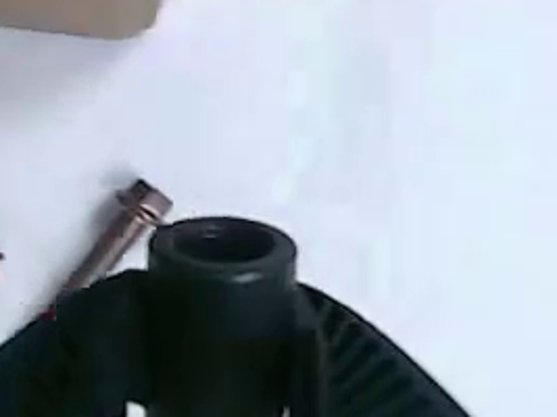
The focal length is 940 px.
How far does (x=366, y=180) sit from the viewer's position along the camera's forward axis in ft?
0.983

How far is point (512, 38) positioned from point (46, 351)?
0.752 feet

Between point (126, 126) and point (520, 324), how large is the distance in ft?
0.460

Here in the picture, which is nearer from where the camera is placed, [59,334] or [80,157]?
[59,334]

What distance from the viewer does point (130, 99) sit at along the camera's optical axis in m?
0.290

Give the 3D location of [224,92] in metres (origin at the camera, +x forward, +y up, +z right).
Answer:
(0.294, 0.037, -0.017)

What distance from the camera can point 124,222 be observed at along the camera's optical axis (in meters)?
0.278

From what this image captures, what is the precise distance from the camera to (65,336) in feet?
0.393

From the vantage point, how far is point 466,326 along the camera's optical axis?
30.3 cm

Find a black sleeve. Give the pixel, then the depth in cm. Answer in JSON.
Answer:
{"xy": [220, 401], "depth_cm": 12.8}

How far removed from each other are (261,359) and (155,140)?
172 millimetres

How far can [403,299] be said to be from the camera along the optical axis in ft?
0.985

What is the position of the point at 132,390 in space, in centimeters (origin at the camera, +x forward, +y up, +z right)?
(12.7, -2.5, -2.0)

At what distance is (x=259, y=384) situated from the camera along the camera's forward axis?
0.424ft

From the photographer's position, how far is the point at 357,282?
11.75 inches

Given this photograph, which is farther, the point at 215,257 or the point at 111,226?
the point at 111,226

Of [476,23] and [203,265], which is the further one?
[476,23]

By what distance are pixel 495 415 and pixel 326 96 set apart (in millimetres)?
114
